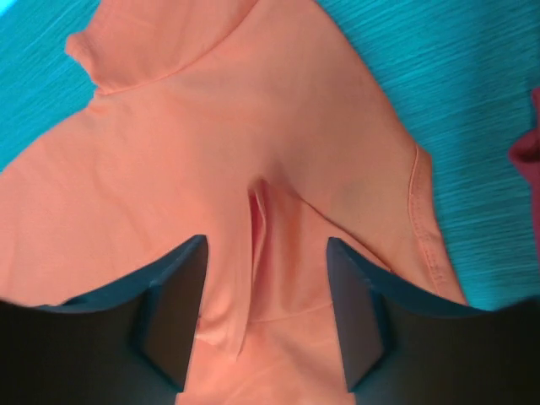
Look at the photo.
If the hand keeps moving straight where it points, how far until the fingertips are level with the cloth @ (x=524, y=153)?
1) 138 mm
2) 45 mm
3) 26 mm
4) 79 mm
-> 2) 45 mm
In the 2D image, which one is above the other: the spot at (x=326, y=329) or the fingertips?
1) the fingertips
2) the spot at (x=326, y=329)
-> 1) the fingertips
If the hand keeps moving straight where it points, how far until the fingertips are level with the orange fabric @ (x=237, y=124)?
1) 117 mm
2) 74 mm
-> 1) 117 mm
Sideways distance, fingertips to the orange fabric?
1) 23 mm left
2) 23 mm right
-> 1) 23 mm left
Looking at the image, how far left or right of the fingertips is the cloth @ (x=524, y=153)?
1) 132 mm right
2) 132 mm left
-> 1) 132 mm right
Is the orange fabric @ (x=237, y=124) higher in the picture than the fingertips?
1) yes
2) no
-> 1) yes
